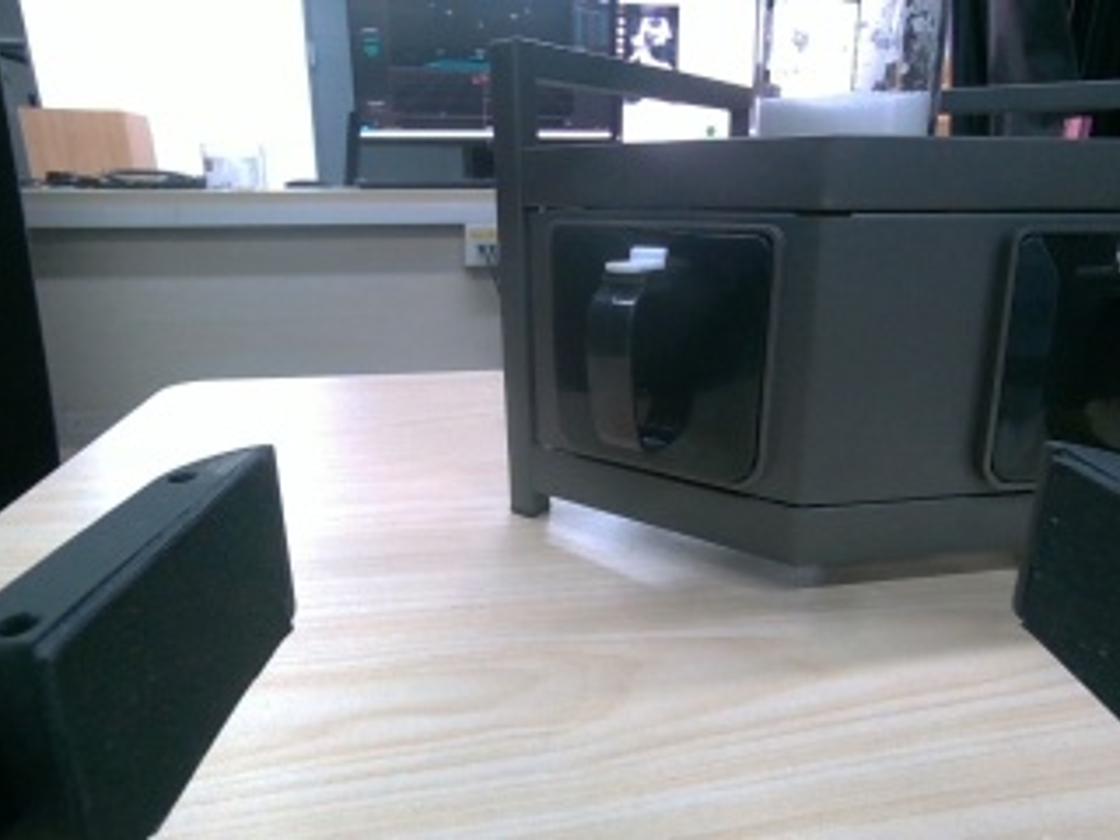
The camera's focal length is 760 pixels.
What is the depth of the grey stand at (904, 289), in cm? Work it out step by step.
True span: about 12.1 cm
Endpoints: (872, 556), (923, 143)
Span in pixels = sqrt((923 - 872)^2 + (556 - 143)^2) = 416 px
Depth = focal length * true span / span in pixels = 760 * 12.1 / 416 = 22.1 cm
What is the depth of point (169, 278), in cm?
145.7
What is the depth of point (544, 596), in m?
0.241
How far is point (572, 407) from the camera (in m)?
0.266
